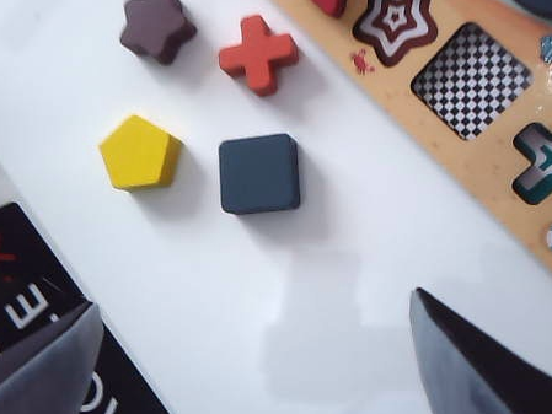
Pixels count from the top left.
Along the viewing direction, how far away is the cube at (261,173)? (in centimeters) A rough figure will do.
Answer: 25 centimeters
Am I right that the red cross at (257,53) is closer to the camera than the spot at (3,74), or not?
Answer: yes
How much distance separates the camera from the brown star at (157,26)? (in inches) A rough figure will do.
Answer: 11 inches
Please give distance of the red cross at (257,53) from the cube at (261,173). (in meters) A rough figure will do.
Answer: 0.06 meters
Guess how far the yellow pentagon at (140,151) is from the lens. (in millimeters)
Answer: 269 millimeters
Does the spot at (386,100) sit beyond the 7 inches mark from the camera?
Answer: yes
